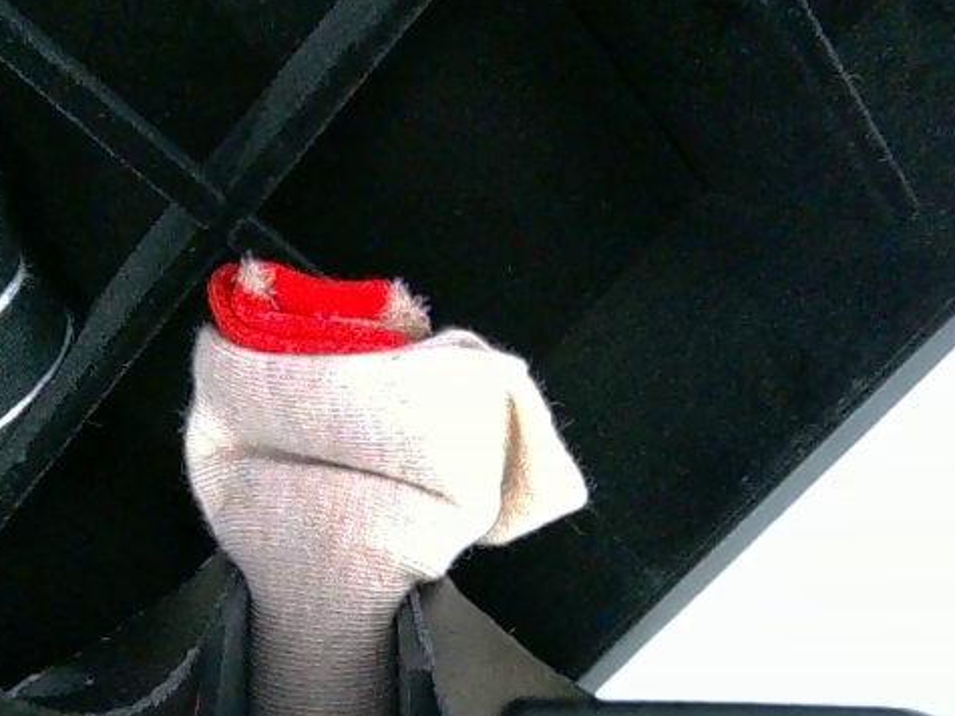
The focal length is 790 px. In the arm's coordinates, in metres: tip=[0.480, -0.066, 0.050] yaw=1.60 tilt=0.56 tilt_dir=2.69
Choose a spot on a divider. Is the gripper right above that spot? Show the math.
Divider: pixel (59, 419)
Spot straight below the gripper: (337, 539)
Offset right in the picture ~ -0.045 m
Offset up in the picture ~ 0.032 m
Picture right, in the arm's axes = (cos(yaw), sin(yaw)) = (cos(1.60), sin(1.60)) = (-0.029, 1.000)
Picture up, in the arm's axes = (-sin(yaw), cos(yaw)) = (-1.000, -0.029)
Move = offset right * picture right + offset up * picture up = -0.045 * (-0.029, 1.000) + 0.032 * (-1.000, -0.029) = (-0.031, -0.046) m
New position = tip + move = (0.480, -0.066) + (-0.031, -0.046) = (0.449, -0.112) m
Length of the move = sqrt((-0.031)**2 + (-0.046)**2) = 0.055 m
Lined up (within 0.02 m)? 0.055 >= 0.02, so no
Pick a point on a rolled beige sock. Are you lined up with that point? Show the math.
Rolled beige sock: pixel (350, 481)
Spot straight below the gripper: (337, 539)
Offset right in the picture ~ -0.005 m
Offset up in the picture ~ 0.026 m
Picture right, in the arm's axes = (cos(yaw), sin(yaw)) = (cos(1.60), sin(1.60)) = (-0.029, 1.000)
Picture up, in the arm's axes = (-sin(yaw), cos(yaw)) = (-1.000, -0.029)
Move = offset right * picture right + offset up * picture up = -0.005 * (-0.029, 1.000) + 0.026 * (-1.000, -0.029) = (-0.026, -0.006) m
New position = tip + move = (0.480, -0.066) + (-0.026, -0.006) = (0.454, -0.072) m
Length of the move = sqrt((-0.026)**2 + (-0.006)**2) = 0.027 m
Lined up (within 0.02 m)? 0.027 >= 0.02, so no
